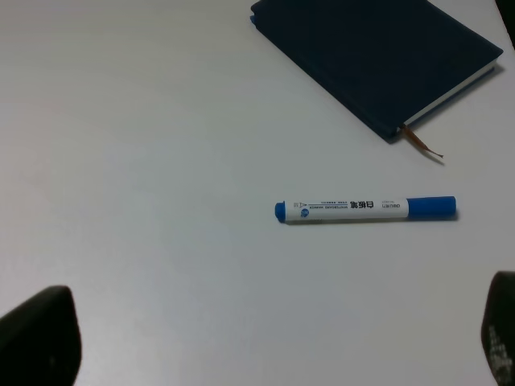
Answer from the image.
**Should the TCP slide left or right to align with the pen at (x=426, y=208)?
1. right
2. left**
1. right

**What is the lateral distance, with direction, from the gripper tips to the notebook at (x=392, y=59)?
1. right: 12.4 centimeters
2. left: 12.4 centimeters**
1. right: 12.4 centimeters

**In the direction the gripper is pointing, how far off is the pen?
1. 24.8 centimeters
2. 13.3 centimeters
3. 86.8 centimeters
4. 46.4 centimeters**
1. 24.8 centimeters

